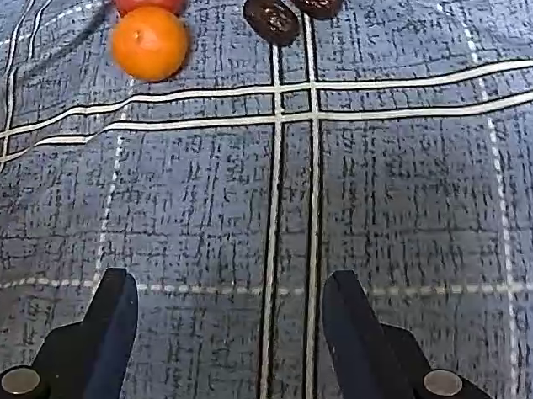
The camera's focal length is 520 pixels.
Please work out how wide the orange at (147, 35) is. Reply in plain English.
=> The orange at (147, 35): about 0.035 m.
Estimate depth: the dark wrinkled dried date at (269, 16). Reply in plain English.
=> Close to 0.222 m.
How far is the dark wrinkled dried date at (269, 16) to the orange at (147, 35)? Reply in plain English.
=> 0.054 m
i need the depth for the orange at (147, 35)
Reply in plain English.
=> Estimated at 0.220 m.
